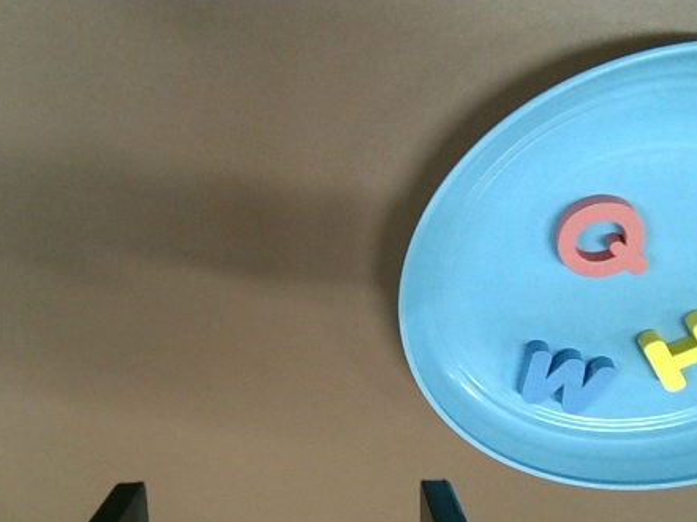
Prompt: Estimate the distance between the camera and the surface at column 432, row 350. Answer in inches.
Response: 10.5 inches

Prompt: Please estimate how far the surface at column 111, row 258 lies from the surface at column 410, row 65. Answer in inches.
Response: 6.2 inches

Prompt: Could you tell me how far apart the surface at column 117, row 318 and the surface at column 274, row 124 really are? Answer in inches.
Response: 5.1 inches

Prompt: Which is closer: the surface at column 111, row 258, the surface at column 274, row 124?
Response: The surface at column 274, row 124

